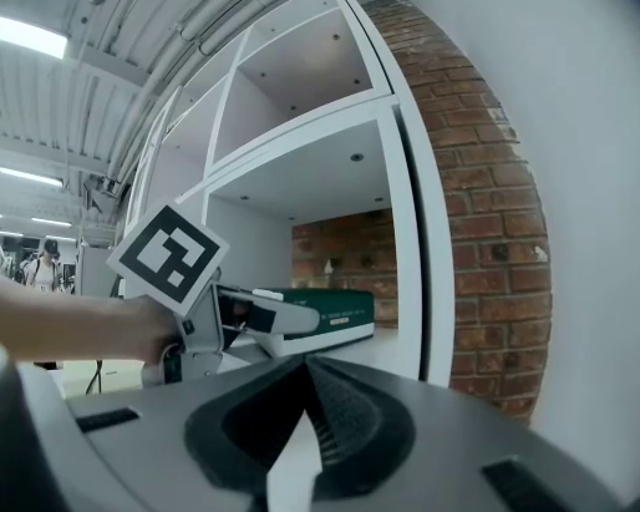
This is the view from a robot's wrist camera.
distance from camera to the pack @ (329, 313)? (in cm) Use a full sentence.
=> The pack @ (329, 313) sits 22.2 centimeters from the camera.
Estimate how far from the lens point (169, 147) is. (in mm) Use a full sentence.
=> Along the camera's viewing axis, point (169, 147) is 508 millimeters out.
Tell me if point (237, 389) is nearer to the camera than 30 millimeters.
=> No.
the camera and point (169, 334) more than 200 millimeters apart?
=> No.
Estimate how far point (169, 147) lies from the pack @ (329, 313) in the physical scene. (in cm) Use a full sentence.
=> Between the pack @ (329, 313) and point (169, 147), the distance is 77.5 centimeters.
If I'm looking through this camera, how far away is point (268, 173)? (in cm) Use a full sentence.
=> Point (268, 173) has a depth from the camera of 22.9 centimeters.
